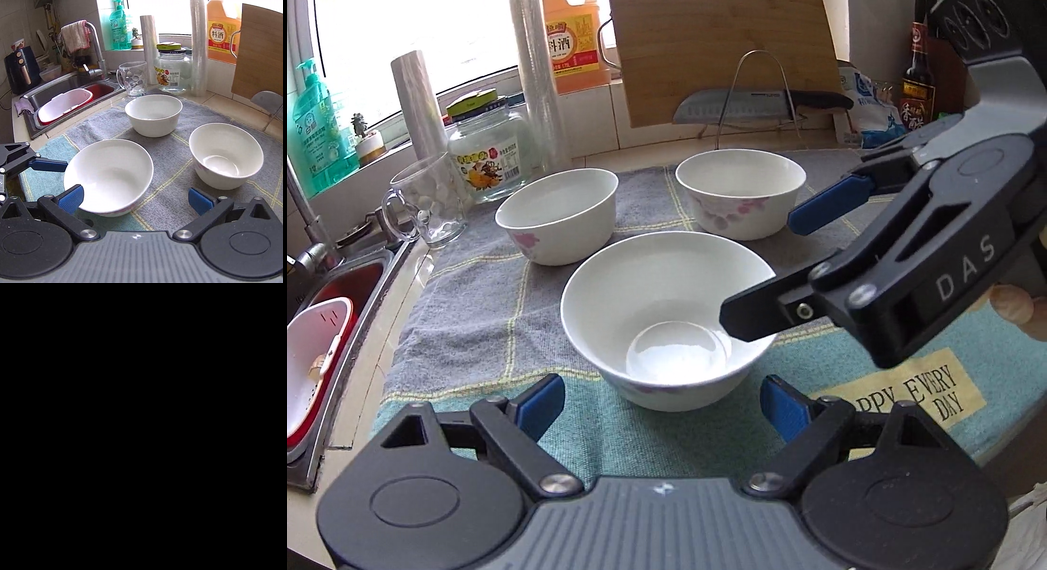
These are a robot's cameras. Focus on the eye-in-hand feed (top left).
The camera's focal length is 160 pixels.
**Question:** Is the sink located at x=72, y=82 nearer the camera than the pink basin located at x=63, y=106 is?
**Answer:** No

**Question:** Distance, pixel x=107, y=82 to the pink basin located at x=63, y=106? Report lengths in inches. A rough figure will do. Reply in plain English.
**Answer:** Measured point to point, pixel x=107, y=82 and the pink basin located at x=63, y=106 are 8 inches apart.

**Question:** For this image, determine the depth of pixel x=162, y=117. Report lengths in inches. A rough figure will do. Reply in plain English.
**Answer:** Pixel x=162, y=117 lies at roughly 13 inches from the camera.

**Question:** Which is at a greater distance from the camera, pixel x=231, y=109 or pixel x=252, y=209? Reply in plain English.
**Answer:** Looking at pixel x=231, y=109 and pixel x=252, y=209, the one further back is pixel x=231, y=109.

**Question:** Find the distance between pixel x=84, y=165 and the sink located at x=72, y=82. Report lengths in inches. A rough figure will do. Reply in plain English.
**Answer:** Pixel x=84, y=165 and the sink located at x=72, y=82 sit about 35 inches from each other.

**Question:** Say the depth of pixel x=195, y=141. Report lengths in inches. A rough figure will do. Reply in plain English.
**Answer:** Judging by eye, pixel x=195, y=141 is 9 inches from the camera.

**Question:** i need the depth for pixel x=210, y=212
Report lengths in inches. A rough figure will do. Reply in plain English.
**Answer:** The camera sees pixel x=210, y=212 at a depth of 3 inches.

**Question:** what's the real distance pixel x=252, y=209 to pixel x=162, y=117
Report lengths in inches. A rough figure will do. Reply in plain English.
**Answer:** A string stretched from pixel x=252, y=209 to pixel x=162, y=117 would measure 11 inches.

